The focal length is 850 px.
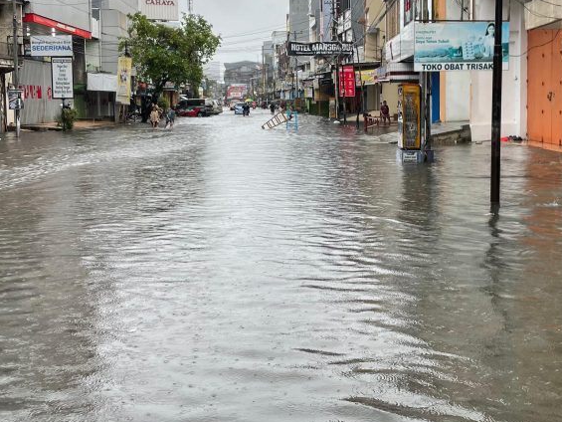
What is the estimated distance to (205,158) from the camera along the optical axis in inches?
1021

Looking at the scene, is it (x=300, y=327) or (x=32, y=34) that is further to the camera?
(x=32, y=34)

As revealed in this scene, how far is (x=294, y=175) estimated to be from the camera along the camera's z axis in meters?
19.6

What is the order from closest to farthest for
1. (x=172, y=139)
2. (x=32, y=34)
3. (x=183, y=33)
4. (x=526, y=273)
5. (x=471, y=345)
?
(x=471, y=345) < (x=526, y=273) < (x=172, y=139) < (x=32, y=34) < (x=183, y=33)

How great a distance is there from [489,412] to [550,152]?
20072mm

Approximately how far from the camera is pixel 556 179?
55.1 ft

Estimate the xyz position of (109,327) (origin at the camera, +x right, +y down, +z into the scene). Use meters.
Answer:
(-1.31, 0.89, 6.62)

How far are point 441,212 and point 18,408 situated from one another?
8891 millimetres

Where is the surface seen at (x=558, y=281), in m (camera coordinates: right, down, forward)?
(2.63, 0.67, 7.90)

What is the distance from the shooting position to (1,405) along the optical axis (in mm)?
4964

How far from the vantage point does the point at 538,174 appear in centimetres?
1784

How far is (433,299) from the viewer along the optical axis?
734cm

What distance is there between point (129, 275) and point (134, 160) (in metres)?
17.4

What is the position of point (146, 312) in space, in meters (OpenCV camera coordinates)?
(-1.10, 0.83, 7.10)

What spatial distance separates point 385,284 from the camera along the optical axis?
7992mm

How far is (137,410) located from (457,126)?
30987 millimetres

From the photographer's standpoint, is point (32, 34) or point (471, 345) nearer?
point (471, 345)

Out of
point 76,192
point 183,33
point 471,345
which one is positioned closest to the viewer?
point 471,345

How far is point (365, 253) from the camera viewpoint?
9592 millimetres

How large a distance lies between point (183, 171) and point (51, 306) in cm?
1399

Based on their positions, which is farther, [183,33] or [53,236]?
[183,33]

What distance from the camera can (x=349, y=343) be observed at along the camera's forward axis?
19.9ft

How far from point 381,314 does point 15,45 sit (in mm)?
38838
